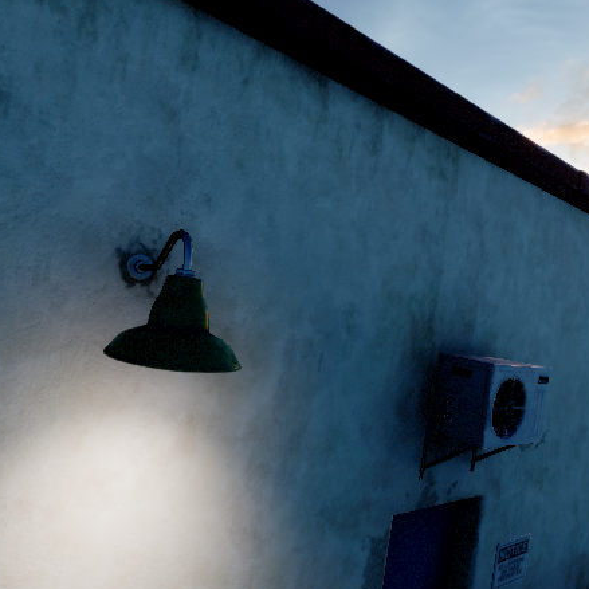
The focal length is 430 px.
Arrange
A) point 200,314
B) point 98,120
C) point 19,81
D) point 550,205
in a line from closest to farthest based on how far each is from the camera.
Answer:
1. point 200,314
2. point 19,81
3. point 98,120
4. point 550,205

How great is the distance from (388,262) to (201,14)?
1727 millimetres

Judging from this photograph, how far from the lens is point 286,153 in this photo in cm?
227

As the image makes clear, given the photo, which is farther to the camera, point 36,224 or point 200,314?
point 36,224

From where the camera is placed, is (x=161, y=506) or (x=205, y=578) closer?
(x=161, y=506)

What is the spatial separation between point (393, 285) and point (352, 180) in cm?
74

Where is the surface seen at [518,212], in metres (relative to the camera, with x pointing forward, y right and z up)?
(3.75, 1.79, 0.67)

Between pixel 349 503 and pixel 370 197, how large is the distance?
1.92 metres

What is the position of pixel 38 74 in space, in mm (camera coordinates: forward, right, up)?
(1528, -976, 838)

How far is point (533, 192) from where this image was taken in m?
3.87

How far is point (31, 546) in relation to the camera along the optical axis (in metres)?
1.63

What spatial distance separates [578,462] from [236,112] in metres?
5.03

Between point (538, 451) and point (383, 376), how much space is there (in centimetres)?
240

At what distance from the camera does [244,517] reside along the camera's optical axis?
2281 mm

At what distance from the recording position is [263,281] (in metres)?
2.24

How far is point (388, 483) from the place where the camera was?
300cm

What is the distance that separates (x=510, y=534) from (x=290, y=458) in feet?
9.28

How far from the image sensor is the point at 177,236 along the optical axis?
1.50 metres

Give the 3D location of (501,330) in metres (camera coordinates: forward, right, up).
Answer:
(3.73, 1.65, -0.29)

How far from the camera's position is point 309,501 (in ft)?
8.40

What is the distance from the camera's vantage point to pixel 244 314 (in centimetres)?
218

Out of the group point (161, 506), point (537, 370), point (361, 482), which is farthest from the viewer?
point (537, 370)

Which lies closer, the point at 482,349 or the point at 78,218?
the point at 78,218
